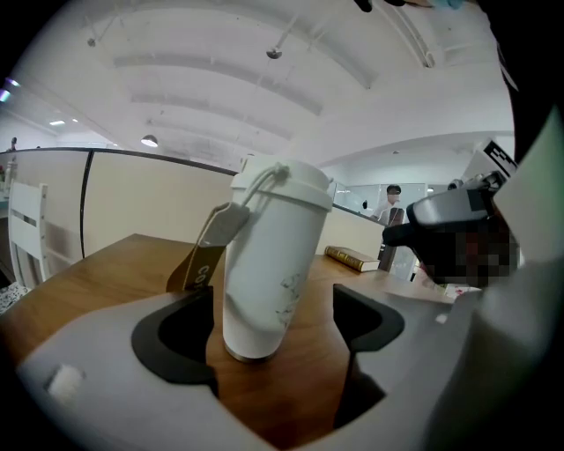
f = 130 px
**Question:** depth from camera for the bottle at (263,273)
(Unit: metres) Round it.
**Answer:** Roughly 0.08 metres from the viewpoint.

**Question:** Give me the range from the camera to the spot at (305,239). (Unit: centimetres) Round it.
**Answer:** Close to 9 centimetres.

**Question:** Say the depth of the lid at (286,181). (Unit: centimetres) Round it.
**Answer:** 7 centimetres from the camera.

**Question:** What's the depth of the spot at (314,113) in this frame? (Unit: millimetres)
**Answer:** Looks like 2852 millimetres.

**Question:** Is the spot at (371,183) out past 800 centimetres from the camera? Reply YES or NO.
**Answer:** NO.

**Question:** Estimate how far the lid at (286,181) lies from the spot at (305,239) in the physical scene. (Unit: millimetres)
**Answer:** Just about 39 millimetres.

